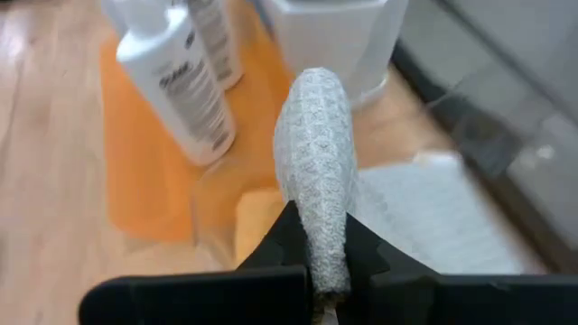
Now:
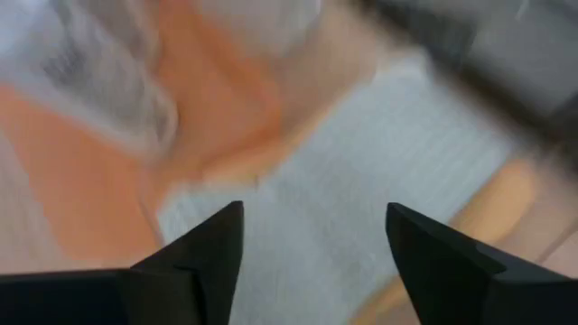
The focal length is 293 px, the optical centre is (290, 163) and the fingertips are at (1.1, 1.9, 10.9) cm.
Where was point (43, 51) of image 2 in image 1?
[161, 61]
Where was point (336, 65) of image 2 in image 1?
[380, 144]
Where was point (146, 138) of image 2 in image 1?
[204, 145]
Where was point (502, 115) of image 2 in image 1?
[518, 233]
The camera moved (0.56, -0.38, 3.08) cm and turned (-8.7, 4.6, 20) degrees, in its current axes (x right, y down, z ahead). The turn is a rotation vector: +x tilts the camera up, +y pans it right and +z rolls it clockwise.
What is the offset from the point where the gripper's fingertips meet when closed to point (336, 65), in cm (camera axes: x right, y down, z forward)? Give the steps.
Match in image 1: (380, 144)
Lens distortion: small
Without the rotation = (380, 144) rotated by (8.7, -4.6, -20) degrees = (338, 74)
Parallax in y = 74 - 65 = 9 px, too small to triangulate
Estimated depth ~ 30.0 cm
Right of the camera = (x - centre x) * depth / focal length = (336 - 290) * 30.0 / 293 = 4.7 cm
Down from the camera = (y - centre y) * depth / focal length = (65 - 163) * 30.0 / 293 = -10.0 cm
From the fingertips = (right, down, depth) - fingertips = (4.7, -10.0, 30.0) - (1.1, 1.9, 10.9) = (3.6, -11.9, 19.1) cm
If I closed now, would that point be between the fingertips? no
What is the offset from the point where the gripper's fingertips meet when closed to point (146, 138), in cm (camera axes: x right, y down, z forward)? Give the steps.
Match in image 1: (204, 145)
Lens distortion: small
Without the rotation = (204, 145) rotated by (8.7, -4.6, -20) degrees = (168, 136)
Parallax in x = 168 - 146 = 22 px
Pixels from centre = 168 - 290 = -122 px
Depth = (focal length * move right - pixels from centre * move ahead) / parallax = (293 * 0.56 - (-122) * 3.08) / 22 = (164.08 - (-375.76)) / 22 = 539.84 / 22 = 24.5 cm
Right of the camera = (x - centre x) * depth / focal length = (146 - 290) * 24.5 / 293 = -12.0 cm
Down from the camera = (y - centre y) * depth / focal length = (138 - 163) * 24.5 / 293 = -2.1 cm
From the fingertips = (right, down, depth) - fingertips = (-12.0, -2.1, 24.5) - (1.1, 1.9, 10.9) = (-13.1, -4.0, 13.6) cm
If I closed now, would that point be between the fingertips? no
